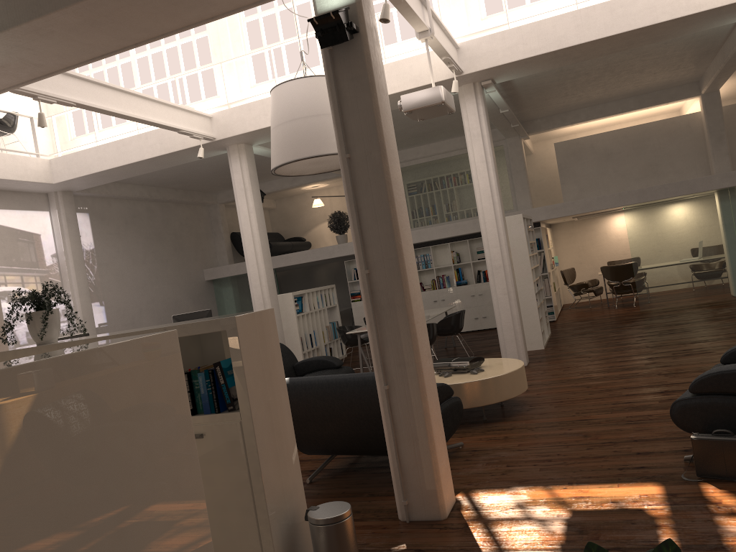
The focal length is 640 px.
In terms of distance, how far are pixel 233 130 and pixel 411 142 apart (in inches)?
258

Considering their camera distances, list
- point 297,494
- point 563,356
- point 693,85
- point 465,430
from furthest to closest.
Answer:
point 693,85 → point 563,356 → point 465,430 → point 297,494

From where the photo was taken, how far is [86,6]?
6.08 meters

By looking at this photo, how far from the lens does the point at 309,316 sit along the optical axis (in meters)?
14.1

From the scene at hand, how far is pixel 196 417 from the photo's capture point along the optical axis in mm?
4396

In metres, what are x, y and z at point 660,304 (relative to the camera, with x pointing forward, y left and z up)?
(15.67, -7.18, -0.70)

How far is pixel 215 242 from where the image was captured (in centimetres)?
2038

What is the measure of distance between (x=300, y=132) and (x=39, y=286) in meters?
8.56

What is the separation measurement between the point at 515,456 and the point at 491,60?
653 cm

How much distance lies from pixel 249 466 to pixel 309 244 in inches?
749

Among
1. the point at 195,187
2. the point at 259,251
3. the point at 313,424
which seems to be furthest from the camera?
the point at 195,187

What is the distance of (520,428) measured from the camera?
7.35m

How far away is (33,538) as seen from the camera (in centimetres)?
259

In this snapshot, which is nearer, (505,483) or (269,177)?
(505,483)

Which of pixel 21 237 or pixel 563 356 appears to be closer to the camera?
pixel 563 356

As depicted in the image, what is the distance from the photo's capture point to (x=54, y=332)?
5.16 meters

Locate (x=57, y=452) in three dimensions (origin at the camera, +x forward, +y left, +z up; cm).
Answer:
(277, 135, -77)

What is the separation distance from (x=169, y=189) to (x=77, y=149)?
12.1 feet

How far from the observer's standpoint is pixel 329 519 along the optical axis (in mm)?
4303

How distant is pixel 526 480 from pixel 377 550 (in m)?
1.64

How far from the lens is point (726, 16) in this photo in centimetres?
969

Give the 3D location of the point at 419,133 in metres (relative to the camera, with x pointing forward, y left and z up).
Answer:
(16.16, -1.30, 3.62)

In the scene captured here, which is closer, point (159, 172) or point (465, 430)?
point (465, 430)
